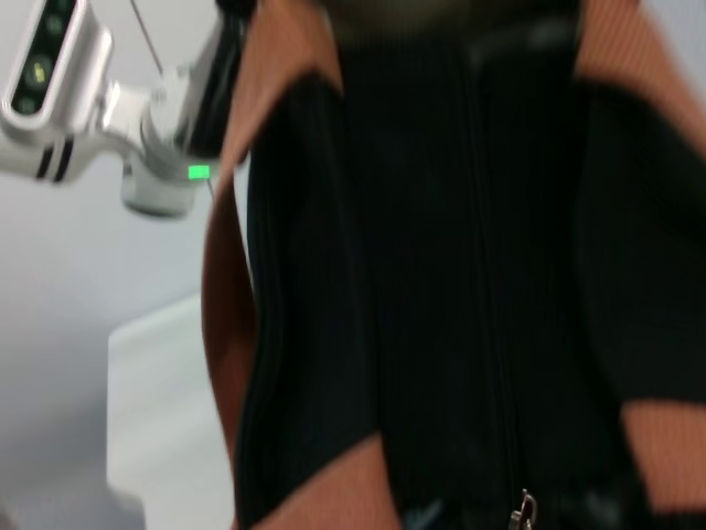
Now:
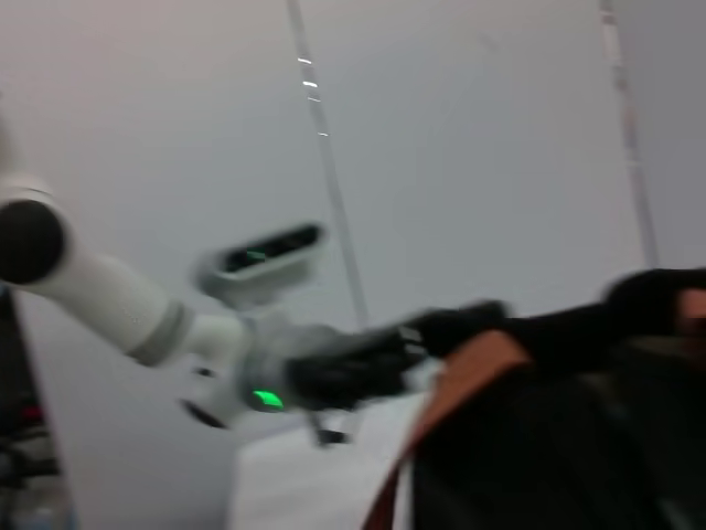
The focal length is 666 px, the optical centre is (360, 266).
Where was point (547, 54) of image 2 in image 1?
out of view
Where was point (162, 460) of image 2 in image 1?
[29, 356]
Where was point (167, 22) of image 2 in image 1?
out of view
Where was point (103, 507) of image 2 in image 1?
out of view
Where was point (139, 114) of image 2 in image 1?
out of view
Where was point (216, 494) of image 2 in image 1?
[94, 379]
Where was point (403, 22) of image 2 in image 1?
out of view
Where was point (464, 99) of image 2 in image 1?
out of view
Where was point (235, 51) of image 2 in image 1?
out of view
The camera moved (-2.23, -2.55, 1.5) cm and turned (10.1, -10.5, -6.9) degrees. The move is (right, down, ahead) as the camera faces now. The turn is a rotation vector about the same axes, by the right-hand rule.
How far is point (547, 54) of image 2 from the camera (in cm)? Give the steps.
Same point in image 1: out of view, so can't triangulate
Estimated depth ≈ 92.2 cm
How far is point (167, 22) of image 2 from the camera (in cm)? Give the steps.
Same point in image 1: out of view, so can't triangulate
Estimated depth ≈ 83.9 cm
